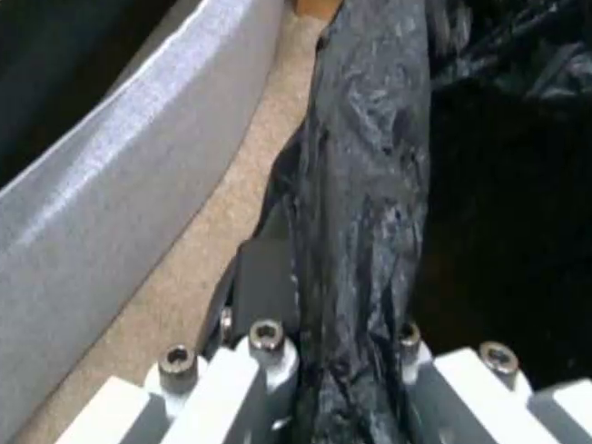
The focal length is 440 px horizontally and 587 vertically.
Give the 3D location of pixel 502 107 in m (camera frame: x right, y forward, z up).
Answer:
(0.082, 0.182, 0.034)

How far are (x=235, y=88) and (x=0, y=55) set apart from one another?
303 millimetres

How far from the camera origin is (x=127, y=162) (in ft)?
1.40

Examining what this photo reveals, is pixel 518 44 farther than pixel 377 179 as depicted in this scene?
Yes

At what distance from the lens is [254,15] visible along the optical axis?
585 millimetres

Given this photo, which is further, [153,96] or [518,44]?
[153,96]

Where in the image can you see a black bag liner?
(393,177)

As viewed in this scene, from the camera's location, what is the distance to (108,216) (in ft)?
1.41

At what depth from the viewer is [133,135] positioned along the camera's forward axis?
1.384ft

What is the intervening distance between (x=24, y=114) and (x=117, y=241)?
14.0 centimetres

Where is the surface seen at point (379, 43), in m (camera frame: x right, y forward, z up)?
(0.023, 0.127, 0.037)

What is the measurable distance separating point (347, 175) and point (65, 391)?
0.47 meters

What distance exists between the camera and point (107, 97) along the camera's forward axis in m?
0.42

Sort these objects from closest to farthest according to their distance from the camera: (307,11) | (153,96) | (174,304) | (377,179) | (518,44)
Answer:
(377,179) → (518,44) → (153,96) → (174,304) → (307,11)

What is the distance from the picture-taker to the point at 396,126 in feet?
0.38

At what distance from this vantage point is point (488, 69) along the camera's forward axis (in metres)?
0.17

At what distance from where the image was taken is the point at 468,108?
18.0cm

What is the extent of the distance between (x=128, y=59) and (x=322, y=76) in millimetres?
370
